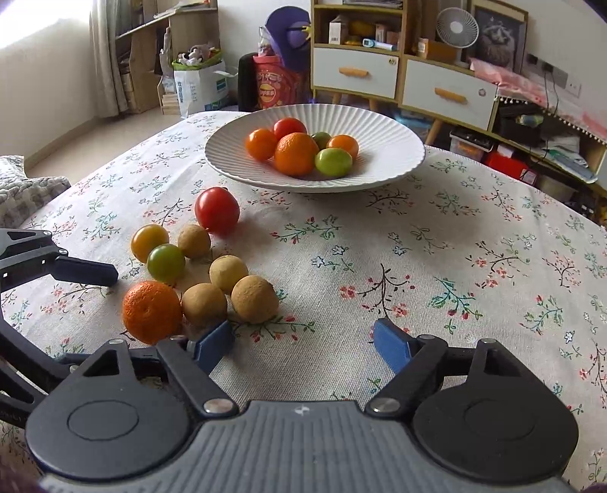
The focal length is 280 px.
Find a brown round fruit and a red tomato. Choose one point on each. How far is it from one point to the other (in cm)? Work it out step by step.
Brown round fruit: at (253, 297), depth ≈ 14.5 cm
Red tomato: at (216, 206), depth ≈ 19.2 cm
Difference across the image ≈ 6.7 cm
Depth difference = 19.2 − 14.5 = 4.7 cm
Straight-line distance = √(difference across the image² + depth difference²) = √(6.7² + 4.7²) = 8.2 cm
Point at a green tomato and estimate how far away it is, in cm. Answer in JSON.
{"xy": [332, 161], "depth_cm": 23.0}
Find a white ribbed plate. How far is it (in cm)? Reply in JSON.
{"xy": [390, 151], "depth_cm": 24.9}
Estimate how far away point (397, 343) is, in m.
0.104
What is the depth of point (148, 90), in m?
1.610
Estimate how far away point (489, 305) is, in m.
0.160
